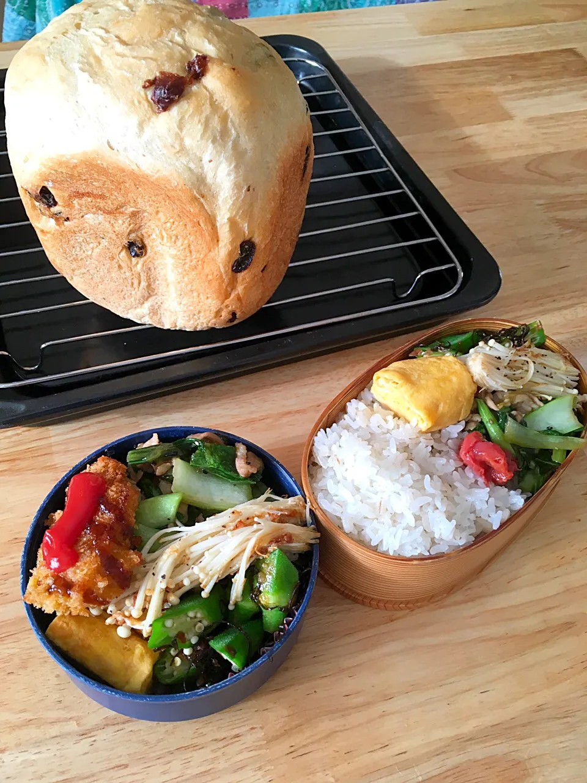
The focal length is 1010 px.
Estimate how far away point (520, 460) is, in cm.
51.3
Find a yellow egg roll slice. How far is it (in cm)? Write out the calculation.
Location: (105, 651)
Endpoints: (52, 621), (151, 677)
Size in the image = √((151 - 52)² + (677 - 621)²) = 114 px
True size ≈ 5.2 cm
Distance from the camera = focal length · true size / size in the image = 1010 · 5.2 / 114 = 46.1 cm
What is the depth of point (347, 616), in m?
0.525
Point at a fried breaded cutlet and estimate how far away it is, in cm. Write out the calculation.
Location: (93, 552)
Endpoints: (60, 613), (131, 481)
Size in the image = √((131 - 60)² + (613 - 481)²) = 150 px
True size ≈ 6.9 cm
Distance from the camera = focal length · true size / size in the image = 1010 · 6.9 / 150 = 46.5 cm
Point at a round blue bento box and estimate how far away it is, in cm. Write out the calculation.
Location: (194, 697)
Endpoints: (131, 436), (192, 718)
Size in the image = √((192 - 131)² + (718 - 436)²) = 289 px
True size ≈ 13.3 cm
Distance from the camera = focal length · true size / size in the image = 1010 · 13.3 / 289 = 46.5 cm
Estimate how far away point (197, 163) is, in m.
0.517
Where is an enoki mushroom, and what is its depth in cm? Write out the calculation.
Location: (210, 555)
Endpoints: (108, 610), (305, 506)
Size in the image = √((305 - 108)² + (610 - 506)²) = 223 px
True size ≈ 10.7 cm
Distance from the camera = focal length · true size / size in the image = 1010 · 10.7 / 223 = 48.5 cm
